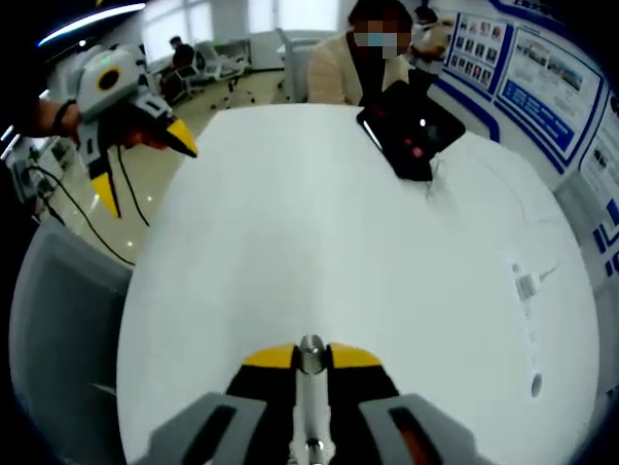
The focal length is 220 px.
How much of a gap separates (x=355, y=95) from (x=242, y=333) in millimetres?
764

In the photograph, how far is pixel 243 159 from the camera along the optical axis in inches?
13.67

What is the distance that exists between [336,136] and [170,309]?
401mm

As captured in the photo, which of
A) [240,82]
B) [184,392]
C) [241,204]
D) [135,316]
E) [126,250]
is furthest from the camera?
[240,82]

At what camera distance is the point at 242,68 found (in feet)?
5.682

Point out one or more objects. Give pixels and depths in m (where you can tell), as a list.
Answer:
- spring (311, 352)
- seated person (367, 62): 0.561 m

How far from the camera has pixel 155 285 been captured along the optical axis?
0.701ft

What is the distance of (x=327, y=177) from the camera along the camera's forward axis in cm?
32.2

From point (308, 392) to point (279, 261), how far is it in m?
0.143

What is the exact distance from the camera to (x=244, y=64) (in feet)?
5.622

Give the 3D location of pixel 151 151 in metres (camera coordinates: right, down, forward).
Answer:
(-1.754, -0.925, 1.814)

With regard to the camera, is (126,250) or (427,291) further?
(126,250)

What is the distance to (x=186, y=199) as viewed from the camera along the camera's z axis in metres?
0.295

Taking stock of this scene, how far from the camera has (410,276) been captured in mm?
231

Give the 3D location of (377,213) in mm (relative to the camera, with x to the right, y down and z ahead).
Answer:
(93, -27, 284)

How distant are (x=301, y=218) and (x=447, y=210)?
23.3cm

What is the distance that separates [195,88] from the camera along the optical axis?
100.13 inches

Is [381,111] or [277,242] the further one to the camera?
[381,111]
